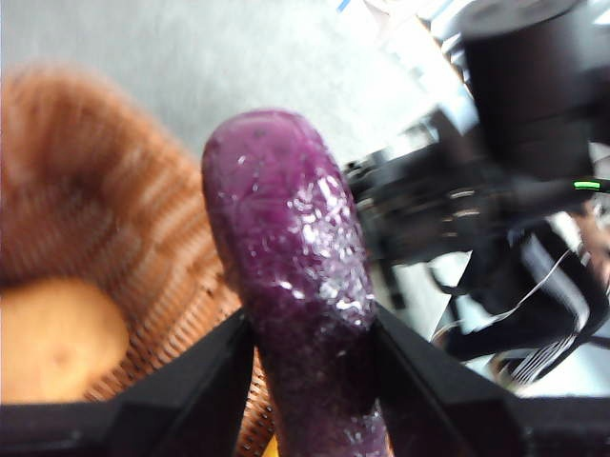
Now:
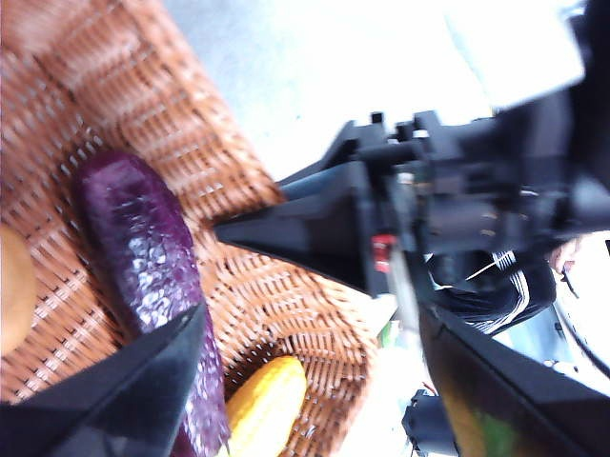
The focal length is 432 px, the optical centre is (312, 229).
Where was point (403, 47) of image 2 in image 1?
[383, 110]
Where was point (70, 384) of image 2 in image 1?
on the gripper
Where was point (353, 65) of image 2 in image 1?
[337, 137]
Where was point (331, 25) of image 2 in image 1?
[310, 110]
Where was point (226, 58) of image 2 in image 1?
hidden
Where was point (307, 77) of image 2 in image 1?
hidden
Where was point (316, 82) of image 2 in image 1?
hidden
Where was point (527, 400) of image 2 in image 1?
on the gripper
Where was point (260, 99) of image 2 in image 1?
hidden
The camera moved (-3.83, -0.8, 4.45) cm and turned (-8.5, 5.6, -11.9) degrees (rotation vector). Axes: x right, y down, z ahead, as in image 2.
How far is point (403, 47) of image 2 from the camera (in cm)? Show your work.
Same point in image 1: (383, 110)
Lens distortion: small
Without the rotation = (383, 110) rotated by (8.5, -5.6, 11.9) degrees = (373, 54)
Disparity in x = 373 - 403 = -30 px
Pixels from centre = 373 - 312 = 61 px
Depth = (focal length * move right - pixels from centre * move ahead) / disparity = (432 * (-3.83) - 61 * 4.45) / (-30) = (-1654.56 - 271.45) / (-30) = -1926.01 / (-30) = 64.2 cm
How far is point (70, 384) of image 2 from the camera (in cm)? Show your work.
Same point in image 1: it moves with the camera, so can't triangulate
Depth by eye ~ 7.2 cm
